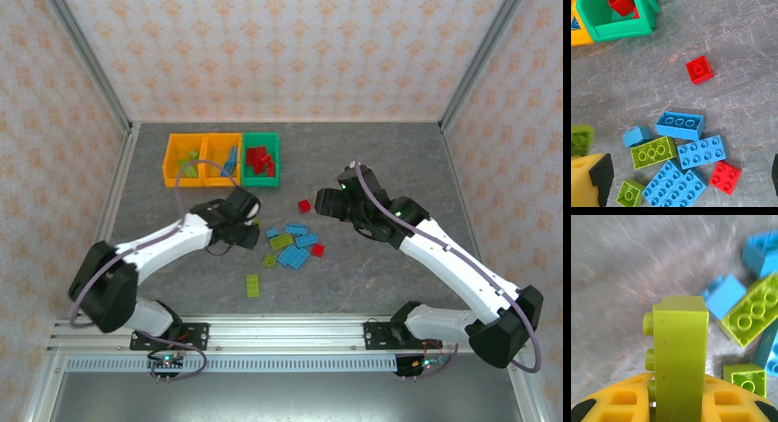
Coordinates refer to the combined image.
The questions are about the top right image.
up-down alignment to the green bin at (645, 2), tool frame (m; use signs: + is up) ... 0.038
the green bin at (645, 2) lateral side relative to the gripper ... left
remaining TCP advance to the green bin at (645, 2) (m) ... 0.299
